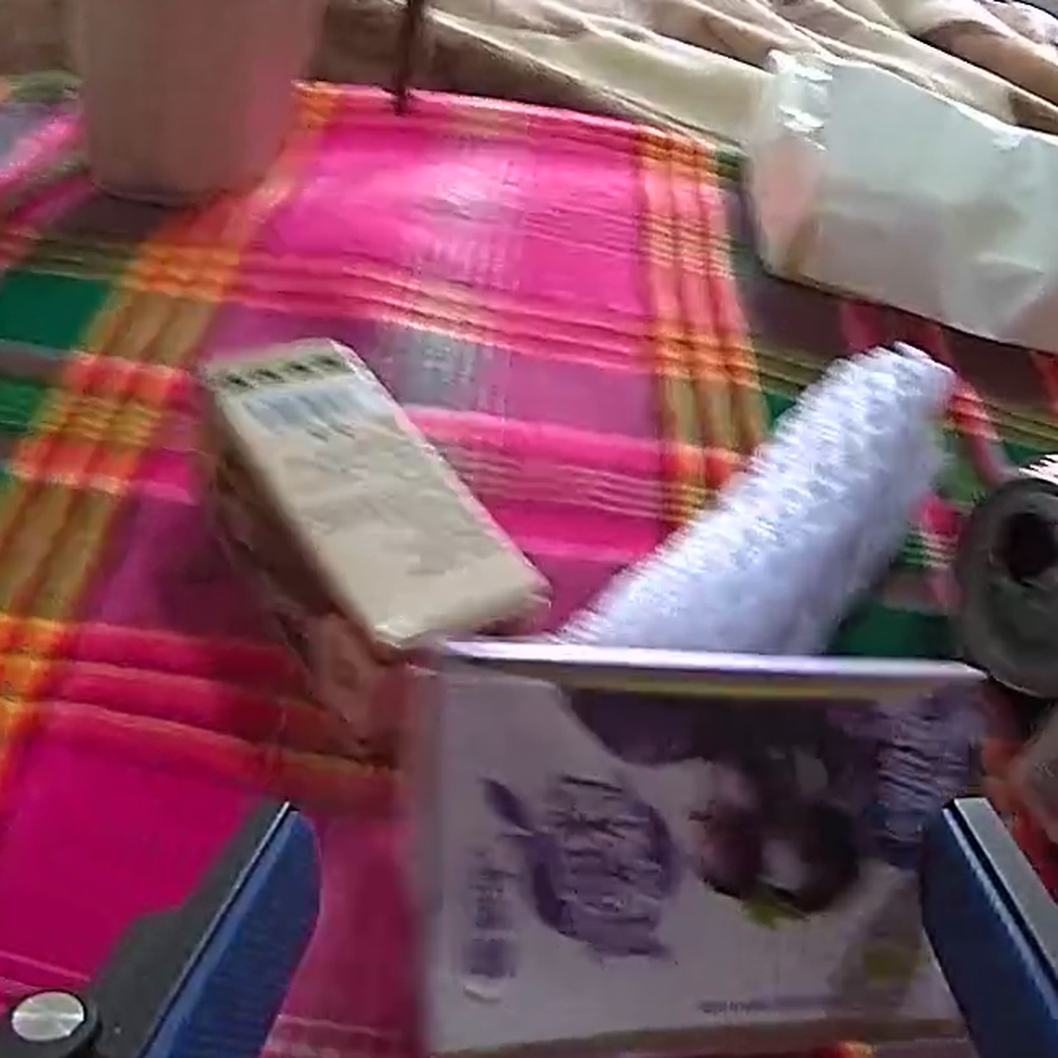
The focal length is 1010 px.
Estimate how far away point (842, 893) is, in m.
0.116
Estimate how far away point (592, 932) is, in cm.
11.4
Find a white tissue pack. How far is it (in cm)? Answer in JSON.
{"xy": [956, 215], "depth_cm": 28.9}
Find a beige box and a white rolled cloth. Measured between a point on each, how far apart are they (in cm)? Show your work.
Beige box: pixel (371, 507), depth ≈ 15.8 cm
White rolled cloth: pixel (793, 515), depth ≈ 18.3 cm
Offset in the image plane ≈ 7.2 cm
Depth offset = 18.3 − 15.8 = 2.5 cm
Total distance = √(offset in the image plane² + depth offset²) = √(7.2² + 2.5²) = 7.6 cm
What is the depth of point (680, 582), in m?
0.168
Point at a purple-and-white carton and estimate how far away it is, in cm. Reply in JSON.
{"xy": [680, 873], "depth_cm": 11.5}
